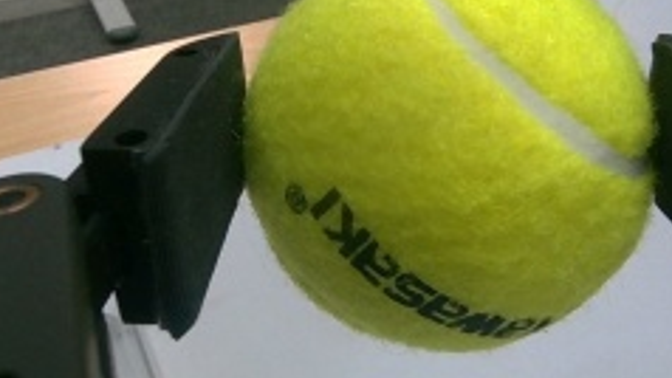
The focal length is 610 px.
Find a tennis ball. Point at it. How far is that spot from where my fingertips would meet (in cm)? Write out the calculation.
Where the fingertips would meet: at (433, 103), depth: about 10.8 cm
Tennis ball: at (450, 131), depth: about 8.4 cm
Forward = object depth - fingertip depth = 8.4 - 10.8 = -2.4 cm
Right of the fingertips: about 0.1 cm
Down from the fingertips: about 0.5 cm
Total distance = sqrt(forward^2 + right^2 + down^2) = sqrt((-2.4)^2 + 0.1^2 + 0.5^2) = 2.5 cm
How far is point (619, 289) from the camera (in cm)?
32.9
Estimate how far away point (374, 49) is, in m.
0.087
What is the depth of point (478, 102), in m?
0.084
